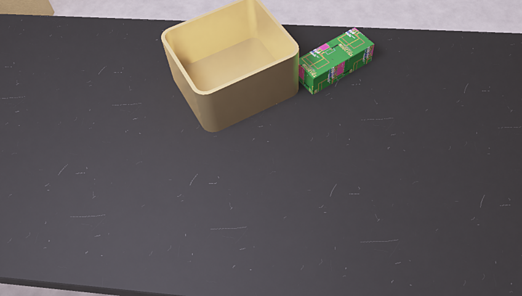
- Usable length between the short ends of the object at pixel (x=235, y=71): 18.1 cm
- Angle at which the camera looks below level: 56 deg
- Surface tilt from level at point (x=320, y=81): 90 deg
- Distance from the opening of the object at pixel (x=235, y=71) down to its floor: 9.5 cm
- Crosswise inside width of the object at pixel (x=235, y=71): 16.2 cm
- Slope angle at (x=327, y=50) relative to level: 0 deg
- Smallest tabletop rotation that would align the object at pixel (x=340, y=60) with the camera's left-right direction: 34 deg
